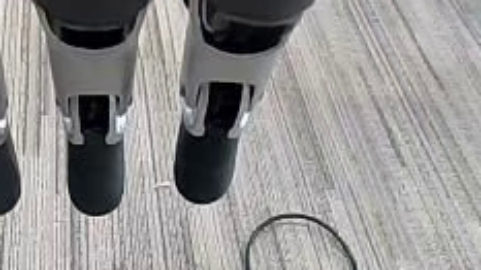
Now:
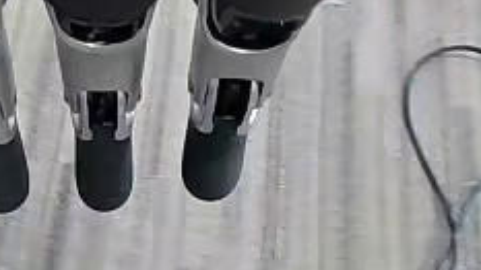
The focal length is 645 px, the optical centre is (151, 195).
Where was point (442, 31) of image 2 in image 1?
[268, 202]
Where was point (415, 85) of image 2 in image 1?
[254, 256]
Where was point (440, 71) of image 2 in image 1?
[274, 239]
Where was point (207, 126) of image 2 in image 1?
on the gripper
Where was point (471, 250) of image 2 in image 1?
out of view
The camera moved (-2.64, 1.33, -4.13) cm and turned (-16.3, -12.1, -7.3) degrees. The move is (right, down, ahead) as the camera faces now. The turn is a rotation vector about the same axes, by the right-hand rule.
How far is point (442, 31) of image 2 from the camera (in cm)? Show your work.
Same point in image 1: (268, 202)
Lens distortion: small
Without the rotation = (268, 202) rotated by (16.3, 12.1, 7.3) degrees = (435, 34)
Parallax in x = 435 - 442 = -7 px, too small to triangulate
Depth ≈ 66.7 cm
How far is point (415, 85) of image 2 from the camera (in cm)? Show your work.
Same point in image 1: (254, 256)
Lens distortion: small
Without the rotation = (254, 256) rotated by (16.3, 12.1, 7.3) degrees = (406, 92)
Parallax in x = 406 - 415 = -9 px, too small to triangulate
Depth ≈ 63.7 cm
